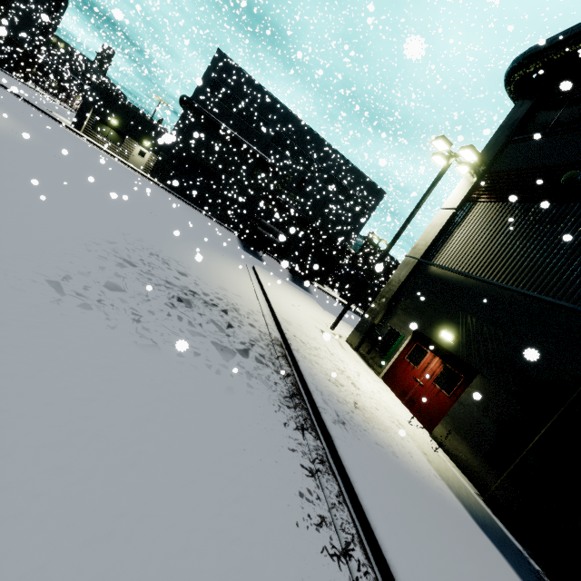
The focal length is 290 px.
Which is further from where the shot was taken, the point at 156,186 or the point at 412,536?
the point at 156,186

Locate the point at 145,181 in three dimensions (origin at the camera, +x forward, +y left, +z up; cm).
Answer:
(2773, 1382, 1044)

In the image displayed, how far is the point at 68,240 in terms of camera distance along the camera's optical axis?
6453 millimetres

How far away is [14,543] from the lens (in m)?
1.92

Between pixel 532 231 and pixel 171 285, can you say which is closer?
pixel 171 285

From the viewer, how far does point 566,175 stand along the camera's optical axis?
29.1 ft

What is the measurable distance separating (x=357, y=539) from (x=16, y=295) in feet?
18.0

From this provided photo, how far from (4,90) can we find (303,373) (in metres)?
36.7

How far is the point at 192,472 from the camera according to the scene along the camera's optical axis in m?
3.16

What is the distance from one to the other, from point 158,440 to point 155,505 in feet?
2.38

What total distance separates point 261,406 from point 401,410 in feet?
19.3

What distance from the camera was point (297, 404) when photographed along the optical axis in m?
5.79

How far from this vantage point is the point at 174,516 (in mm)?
2664

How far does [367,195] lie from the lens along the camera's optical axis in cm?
3806

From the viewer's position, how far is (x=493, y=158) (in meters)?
11.9

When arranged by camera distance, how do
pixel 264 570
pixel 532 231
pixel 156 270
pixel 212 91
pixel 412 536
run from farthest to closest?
pixel 212 91 > pixel 532 231 > pixel 156 270 > pixel 412 536 > pixel 264 570

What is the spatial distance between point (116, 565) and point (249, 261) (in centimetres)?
1902

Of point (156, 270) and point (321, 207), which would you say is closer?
point (156, 270)

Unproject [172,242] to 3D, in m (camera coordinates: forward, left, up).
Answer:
(12.01, 4.90, 1.97)

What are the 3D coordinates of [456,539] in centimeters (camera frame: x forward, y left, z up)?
(452, -258, -387)

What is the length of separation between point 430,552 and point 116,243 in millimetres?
9263

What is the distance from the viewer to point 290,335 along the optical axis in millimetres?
9047

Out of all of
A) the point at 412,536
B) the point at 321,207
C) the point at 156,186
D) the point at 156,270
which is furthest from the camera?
the point at 321,207
